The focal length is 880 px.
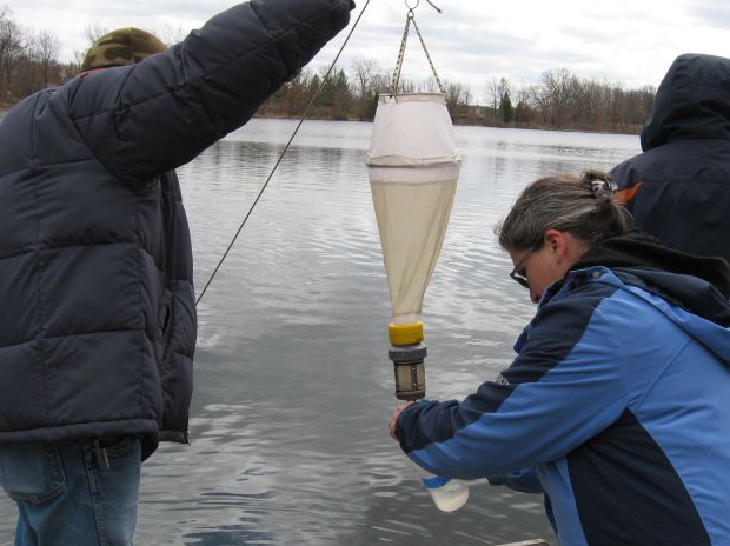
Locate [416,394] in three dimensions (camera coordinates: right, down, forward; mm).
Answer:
(165, 393, 2840)

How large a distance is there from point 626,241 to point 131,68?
5.03 ft

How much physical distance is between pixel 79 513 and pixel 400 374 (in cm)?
107

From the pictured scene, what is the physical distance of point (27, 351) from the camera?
8.41ft

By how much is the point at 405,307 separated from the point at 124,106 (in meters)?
1.06

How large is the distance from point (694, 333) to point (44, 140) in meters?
1.92

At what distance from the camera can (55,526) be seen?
269cm

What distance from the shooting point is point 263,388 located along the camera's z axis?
8417mm

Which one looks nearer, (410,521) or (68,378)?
(68,378)

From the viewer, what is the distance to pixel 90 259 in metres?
2.58

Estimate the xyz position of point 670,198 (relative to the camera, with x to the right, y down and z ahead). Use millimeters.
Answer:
(1367, -335, 3924)

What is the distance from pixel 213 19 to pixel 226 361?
680cm

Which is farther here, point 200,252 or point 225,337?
point 200,252

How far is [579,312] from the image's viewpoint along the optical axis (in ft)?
7.56

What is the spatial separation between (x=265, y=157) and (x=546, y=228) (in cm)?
3363

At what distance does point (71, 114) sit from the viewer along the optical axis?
2.60 meters

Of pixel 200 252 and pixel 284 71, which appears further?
pixel 200 252

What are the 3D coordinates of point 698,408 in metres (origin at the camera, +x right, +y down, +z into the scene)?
(0.86, 0.35, 2.26)

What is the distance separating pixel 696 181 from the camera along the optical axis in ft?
12.9

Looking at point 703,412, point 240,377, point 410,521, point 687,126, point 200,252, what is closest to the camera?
point 703,412

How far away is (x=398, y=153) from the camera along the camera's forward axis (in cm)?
272

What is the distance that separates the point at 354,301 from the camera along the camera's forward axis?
11654 millimetres

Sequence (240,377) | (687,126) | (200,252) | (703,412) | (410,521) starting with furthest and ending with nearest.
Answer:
(200,252)
(240,377)
(410,521)
(687,126)
(703,412)
